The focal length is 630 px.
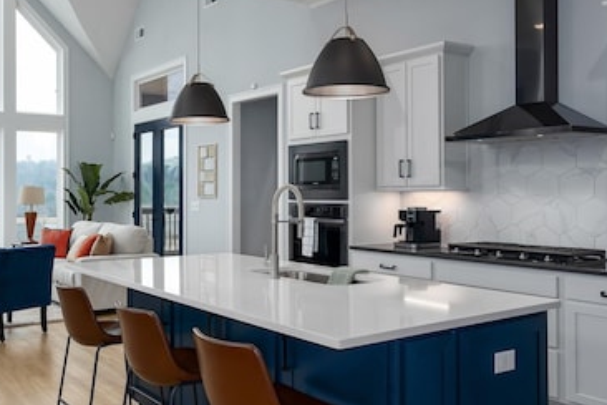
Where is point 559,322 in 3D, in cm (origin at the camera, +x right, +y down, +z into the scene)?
(139, 66, 369)

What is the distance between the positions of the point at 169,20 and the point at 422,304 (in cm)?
687

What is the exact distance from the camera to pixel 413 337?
7.09 feet

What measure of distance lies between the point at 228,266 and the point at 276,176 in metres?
3.94

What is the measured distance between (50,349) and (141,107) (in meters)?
4.99

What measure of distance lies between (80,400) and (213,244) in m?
3.76

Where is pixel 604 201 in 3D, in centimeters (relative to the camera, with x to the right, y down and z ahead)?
(179, 0, 408)

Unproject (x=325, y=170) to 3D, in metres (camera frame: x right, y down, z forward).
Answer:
(0.17, -0.26, 5.12)

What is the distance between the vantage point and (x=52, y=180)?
959 centimetres

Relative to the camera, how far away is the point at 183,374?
2.52 m

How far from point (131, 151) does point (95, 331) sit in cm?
663

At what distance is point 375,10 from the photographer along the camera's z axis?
5456mm

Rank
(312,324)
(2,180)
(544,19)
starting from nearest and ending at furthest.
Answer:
(312,324)
(544,19)
(2,180)

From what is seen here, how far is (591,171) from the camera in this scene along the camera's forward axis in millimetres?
4140

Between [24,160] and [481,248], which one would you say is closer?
[481,248]

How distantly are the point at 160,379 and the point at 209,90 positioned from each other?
72.8 inches

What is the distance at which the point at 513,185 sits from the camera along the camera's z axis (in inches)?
178

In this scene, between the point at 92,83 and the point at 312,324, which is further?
the point at 92,83

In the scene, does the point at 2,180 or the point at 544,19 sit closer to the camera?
the point at 544,19

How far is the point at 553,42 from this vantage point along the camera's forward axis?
166 inches

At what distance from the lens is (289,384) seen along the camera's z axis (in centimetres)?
259

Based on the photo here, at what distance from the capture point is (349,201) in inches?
195

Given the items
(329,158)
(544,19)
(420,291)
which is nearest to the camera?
(420,291)
